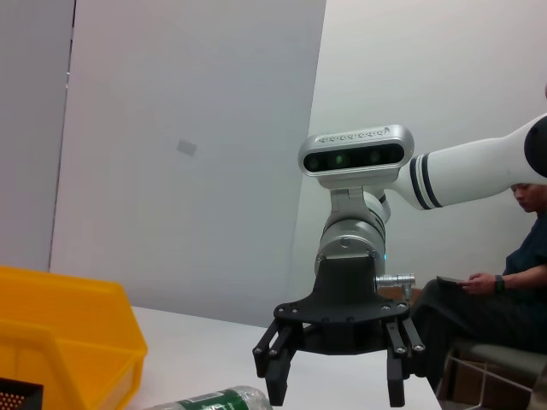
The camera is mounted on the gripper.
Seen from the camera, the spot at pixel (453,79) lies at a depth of 247.2 cm.
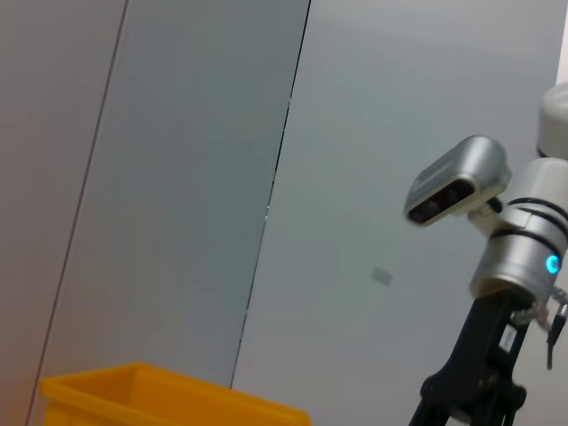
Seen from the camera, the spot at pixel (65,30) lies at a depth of 46.9 cm.
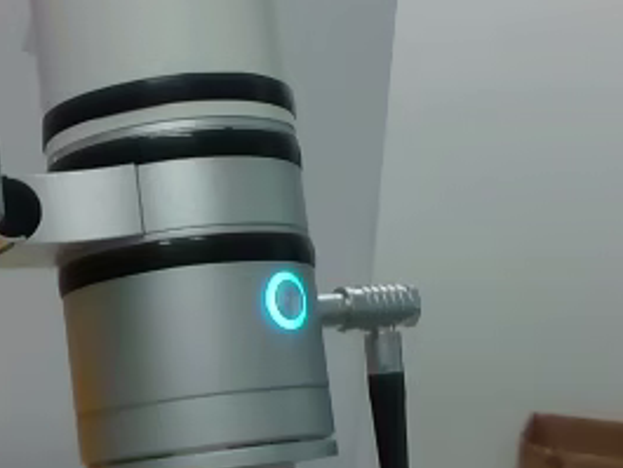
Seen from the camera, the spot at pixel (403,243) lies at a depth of 264.5 cm.
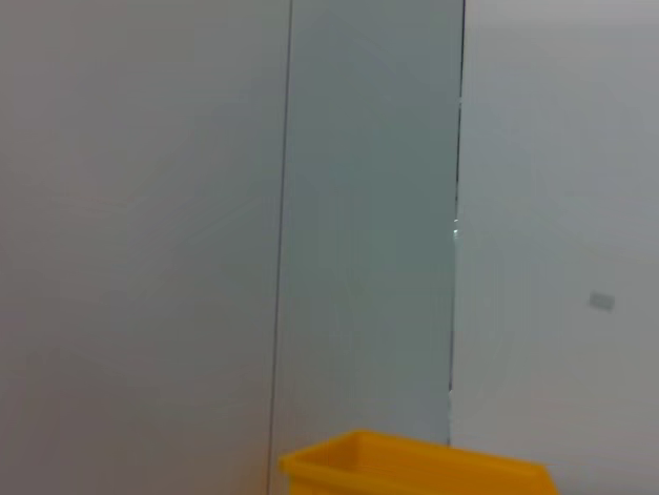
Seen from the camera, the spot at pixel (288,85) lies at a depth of 62.4 cm.
